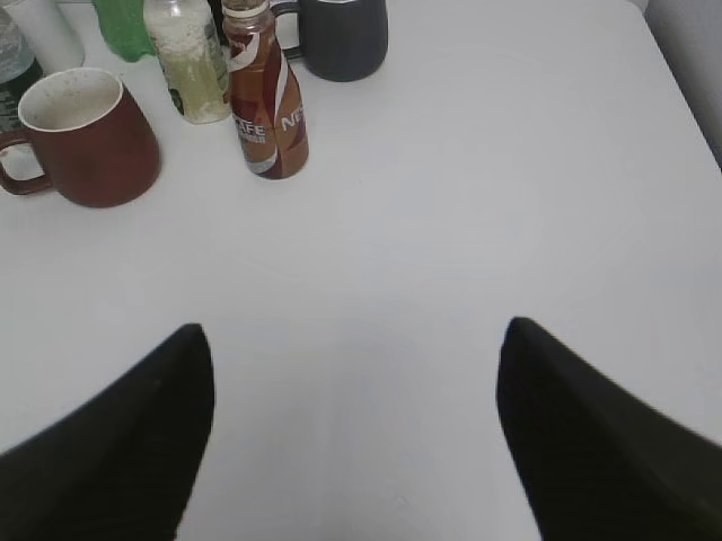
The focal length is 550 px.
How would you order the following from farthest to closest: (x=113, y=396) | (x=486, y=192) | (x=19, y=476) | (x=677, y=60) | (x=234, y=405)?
(x=677, y=60), (x=486, y=192), (x=234, y=405), (x=113, y=396), (x=19, y=476)

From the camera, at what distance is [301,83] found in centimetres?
54.7

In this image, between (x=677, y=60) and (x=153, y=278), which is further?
(x=677, y=60)

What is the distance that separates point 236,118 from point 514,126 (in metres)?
0.24

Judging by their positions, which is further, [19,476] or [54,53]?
[54,53]

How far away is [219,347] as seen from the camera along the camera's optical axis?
0.37 meters

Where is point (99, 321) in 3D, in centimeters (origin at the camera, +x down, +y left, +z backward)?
(5.0, 18.4, -39.0)

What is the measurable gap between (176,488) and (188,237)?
356 mm

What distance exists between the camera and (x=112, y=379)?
1.195ft

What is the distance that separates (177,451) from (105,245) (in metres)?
0.37

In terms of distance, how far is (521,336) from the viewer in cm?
10.8

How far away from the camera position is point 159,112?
1.734ft

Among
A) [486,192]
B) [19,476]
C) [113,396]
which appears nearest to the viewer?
[19,476]

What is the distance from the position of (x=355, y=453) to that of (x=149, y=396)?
0.868 feet

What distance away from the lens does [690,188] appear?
0.45 meters

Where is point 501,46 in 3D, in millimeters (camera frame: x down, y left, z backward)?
(-208, -141, -571)

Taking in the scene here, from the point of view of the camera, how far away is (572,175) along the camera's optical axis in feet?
1.50

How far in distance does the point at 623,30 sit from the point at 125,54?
516mm

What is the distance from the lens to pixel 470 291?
0.40 metres

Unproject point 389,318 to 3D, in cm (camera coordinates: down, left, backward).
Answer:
(4.8, -1.8, -38.4)

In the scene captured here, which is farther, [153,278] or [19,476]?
[153,278]

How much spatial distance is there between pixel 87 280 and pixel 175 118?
0.18 meters

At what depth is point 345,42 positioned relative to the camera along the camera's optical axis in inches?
20.06
